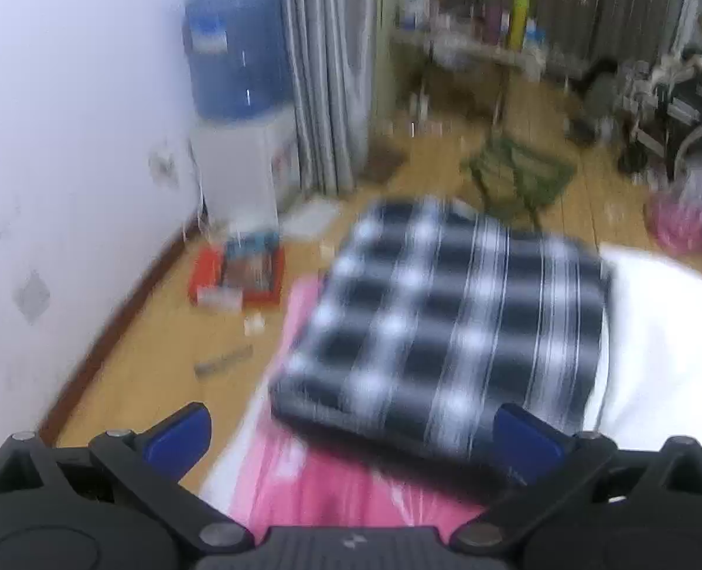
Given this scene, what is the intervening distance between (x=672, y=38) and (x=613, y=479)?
3.253 metres

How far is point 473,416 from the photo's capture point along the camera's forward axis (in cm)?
37.1

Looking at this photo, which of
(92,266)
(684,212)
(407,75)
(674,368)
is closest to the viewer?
(674,368)

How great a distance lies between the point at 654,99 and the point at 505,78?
1.108 m

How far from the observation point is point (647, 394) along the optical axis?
359 mm

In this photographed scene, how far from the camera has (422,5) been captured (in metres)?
1.528

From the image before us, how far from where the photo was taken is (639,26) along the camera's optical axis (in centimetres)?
202.6

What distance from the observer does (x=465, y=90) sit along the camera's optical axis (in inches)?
88.92

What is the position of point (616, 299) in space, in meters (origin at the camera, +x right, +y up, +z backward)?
(0.291, -0.013, -0.420)

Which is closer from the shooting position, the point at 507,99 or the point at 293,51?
the point at 293,51

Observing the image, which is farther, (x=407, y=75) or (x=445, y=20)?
(x=407, y=75)

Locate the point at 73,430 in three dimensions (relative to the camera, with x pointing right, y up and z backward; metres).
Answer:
(-0.799, -0.408, -1.028)

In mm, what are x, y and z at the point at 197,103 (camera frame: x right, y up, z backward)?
(-485, 577, -1250)

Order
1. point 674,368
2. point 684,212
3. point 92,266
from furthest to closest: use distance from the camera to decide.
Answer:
point 684,212, point 92,266, point 674,368

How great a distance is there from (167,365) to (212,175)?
63.6cm

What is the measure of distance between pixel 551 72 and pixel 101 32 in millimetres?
2671

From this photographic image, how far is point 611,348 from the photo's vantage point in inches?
15.70

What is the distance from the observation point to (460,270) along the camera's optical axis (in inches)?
18.28

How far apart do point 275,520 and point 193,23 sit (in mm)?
1200

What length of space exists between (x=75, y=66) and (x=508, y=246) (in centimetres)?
100.9

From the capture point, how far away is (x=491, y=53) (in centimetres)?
149.1

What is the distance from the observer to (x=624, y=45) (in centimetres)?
216.0

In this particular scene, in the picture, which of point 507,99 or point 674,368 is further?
point 507,99
